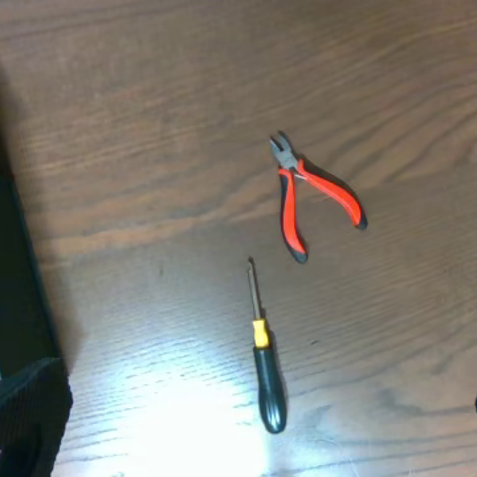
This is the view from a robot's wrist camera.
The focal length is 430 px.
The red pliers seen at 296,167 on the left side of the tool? No
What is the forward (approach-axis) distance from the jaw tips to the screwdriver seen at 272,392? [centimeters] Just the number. 20.9
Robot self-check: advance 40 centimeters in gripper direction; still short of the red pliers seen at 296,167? No
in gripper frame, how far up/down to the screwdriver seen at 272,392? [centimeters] down: 20.4
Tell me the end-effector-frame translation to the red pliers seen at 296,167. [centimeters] right: 2.0, then down: 2.7, then forward: 28.5
